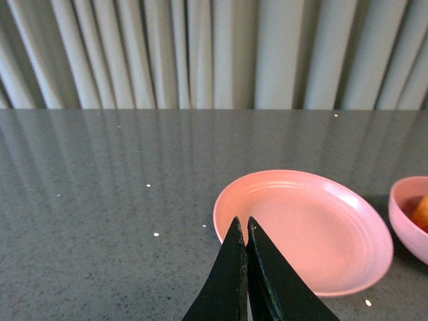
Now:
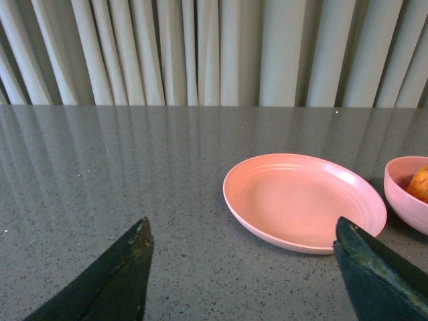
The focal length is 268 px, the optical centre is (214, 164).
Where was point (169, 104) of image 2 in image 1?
[159, 108]
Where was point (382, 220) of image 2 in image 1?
[388, 253]
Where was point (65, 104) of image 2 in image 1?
[49, 107]
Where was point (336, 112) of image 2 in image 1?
[335, 115]
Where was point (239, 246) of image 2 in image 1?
hidden
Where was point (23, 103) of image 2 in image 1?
[3, 107]
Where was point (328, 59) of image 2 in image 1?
[327, 60]
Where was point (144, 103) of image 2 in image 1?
[133, 106]
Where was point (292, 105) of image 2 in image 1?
[289, 108]
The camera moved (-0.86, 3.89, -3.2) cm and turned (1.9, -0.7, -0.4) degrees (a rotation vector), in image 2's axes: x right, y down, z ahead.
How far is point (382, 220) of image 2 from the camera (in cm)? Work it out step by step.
In image 1: (388, 253)
Lens distortion: small
Without the rotation = (388, 253) rotated by (-1.9, 0.7, 0.4) degrees = (394, 265)
Parallax in y = 265 − 220 = 45 px
Pixels from centre = 265 − 164 = 101 px
Depth = (focal length × move down − pixels from centre × move ahead) ÷ parallax = (268 × 3.89 − 101 × (-3.2)) ÷ 45 = (1042.52 − (-323.2)) ÷ 45 = 1365.72 ÷ 45 = 30.3 cm
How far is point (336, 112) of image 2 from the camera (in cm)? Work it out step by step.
In image 1: (335, 115)
Lens distortion: small
Without the rotation = (335, 115) rotated by (-1.9, 0.7, 0.4) degrees = (339, 125)
Parallax in y = 125 − 112 = 13 px
Pixels from centre = 125 − 164 = -39 px
Depth = (focal length × move down − pixels from centre × move ahead) ÷ parallax = (268 × 3.89 − (-39) × (-3.2)) ÷ 13 = (1042.52 − 124.8) ÷ 13 = 917.72 ÷ 13 = 70.6 cm
